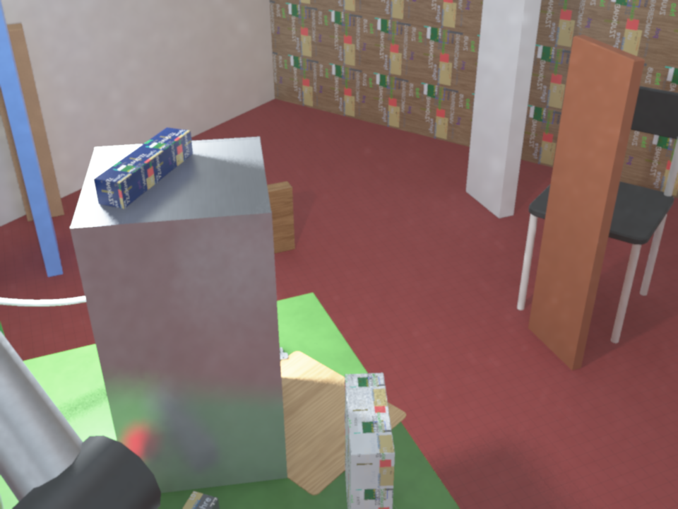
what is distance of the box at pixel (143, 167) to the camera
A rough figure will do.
1.0 meters
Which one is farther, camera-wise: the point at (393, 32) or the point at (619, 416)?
The point at (393, 32)
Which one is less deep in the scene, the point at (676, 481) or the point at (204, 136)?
The point at (676, 481)
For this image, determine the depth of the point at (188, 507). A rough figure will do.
1.2 meters
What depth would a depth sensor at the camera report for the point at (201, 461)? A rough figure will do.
1.2 meters
